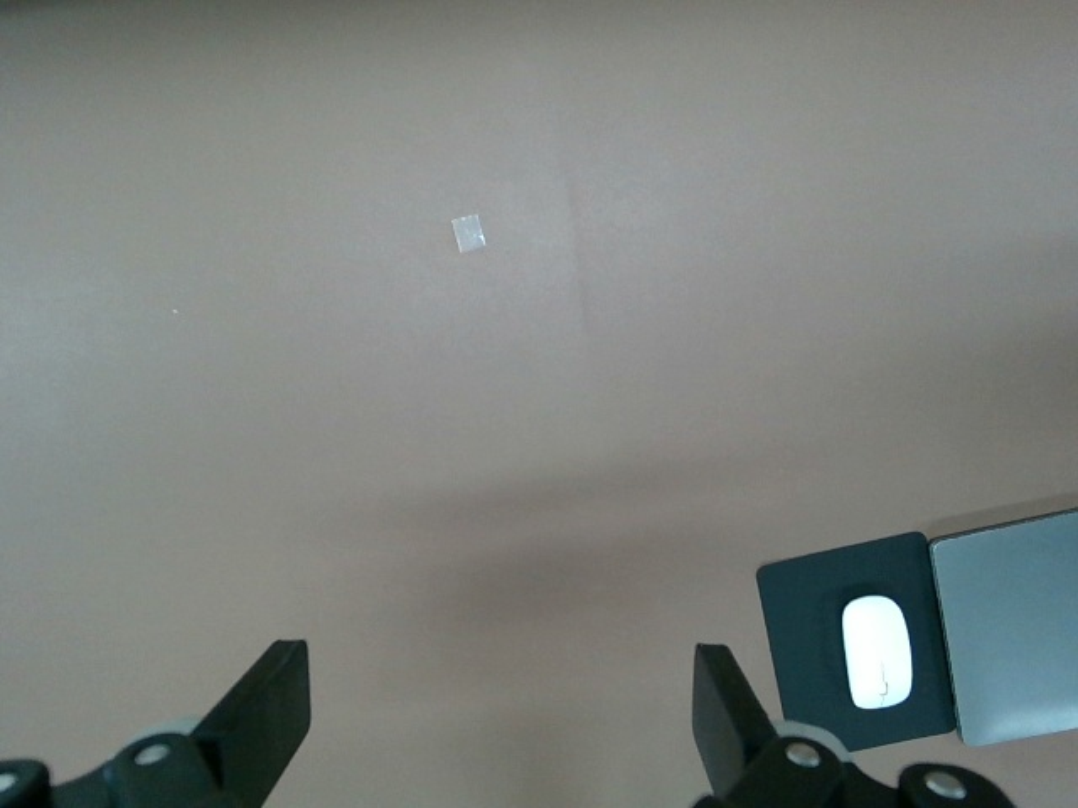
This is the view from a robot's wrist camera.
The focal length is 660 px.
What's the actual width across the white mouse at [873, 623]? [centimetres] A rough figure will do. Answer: ~6 centimetres
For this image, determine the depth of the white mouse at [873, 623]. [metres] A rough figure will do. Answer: ~0.61 metres
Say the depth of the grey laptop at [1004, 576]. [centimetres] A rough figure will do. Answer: ~60 centimetres
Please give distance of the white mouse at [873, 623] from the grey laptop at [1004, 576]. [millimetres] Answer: ~129 millimetres
